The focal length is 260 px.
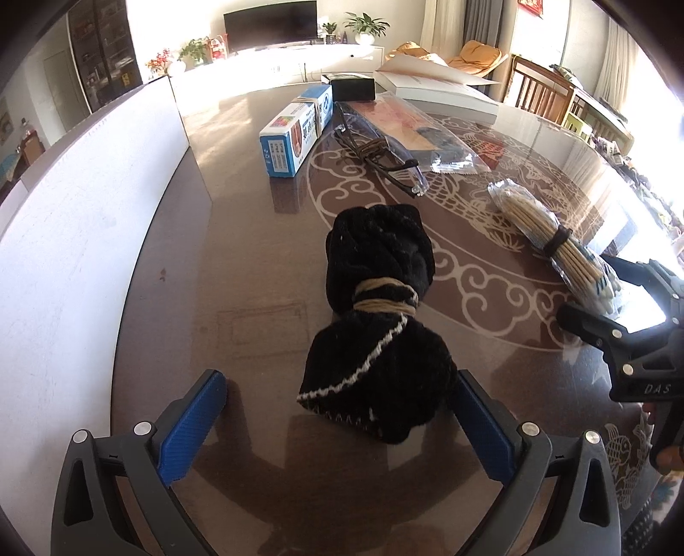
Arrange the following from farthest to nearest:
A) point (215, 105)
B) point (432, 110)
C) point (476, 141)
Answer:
point (215, 105)
point (432, 110)
point (476, 141)

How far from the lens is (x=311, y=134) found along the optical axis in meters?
0.20

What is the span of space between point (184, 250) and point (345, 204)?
0.11 metres

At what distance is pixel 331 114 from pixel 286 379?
27.8cm

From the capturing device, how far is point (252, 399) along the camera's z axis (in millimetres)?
107

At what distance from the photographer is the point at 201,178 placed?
7.69 inches

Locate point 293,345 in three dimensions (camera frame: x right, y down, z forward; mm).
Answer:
(-20, 23, 121)

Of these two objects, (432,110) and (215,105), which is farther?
(215,105)

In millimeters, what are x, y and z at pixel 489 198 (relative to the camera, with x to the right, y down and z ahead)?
(127, -80, 179)

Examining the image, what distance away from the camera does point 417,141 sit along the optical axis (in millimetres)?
199

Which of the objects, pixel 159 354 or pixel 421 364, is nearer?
pixel 421 364

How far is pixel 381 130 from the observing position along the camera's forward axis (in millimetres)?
212

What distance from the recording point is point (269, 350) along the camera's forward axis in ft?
0.39

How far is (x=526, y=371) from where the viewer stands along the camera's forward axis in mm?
109

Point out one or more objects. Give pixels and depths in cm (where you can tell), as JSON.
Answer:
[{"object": "white box", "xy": [445, 96], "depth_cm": 30.3}, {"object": "glass-topped table", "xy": [257, 265]}, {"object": "white upright board", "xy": [86, 214]}, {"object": "flat wrapped packet", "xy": [419, 128], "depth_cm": 21.4}, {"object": "black box", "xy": [353, 88], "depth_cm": 24.3}]

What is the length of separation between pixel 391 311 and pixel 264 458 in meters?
0.08

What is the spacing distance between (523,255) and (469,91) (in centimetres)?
38.6

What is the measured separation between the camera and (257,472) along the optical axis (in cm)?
9.0
